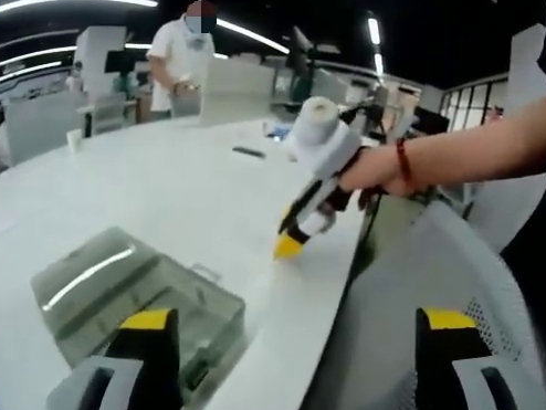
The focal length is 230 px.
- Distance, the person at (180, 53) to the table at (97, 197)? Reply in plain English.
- Somewhere around 118.9 cm.
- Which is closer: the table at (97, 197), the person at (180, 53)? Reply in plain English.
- Should be the table.
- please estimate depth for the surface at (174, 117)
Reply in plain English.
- 136.9 cm from the camera.
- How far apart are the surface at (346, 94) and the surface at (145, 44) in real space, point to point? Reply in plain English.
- Just about 493.3 cm.
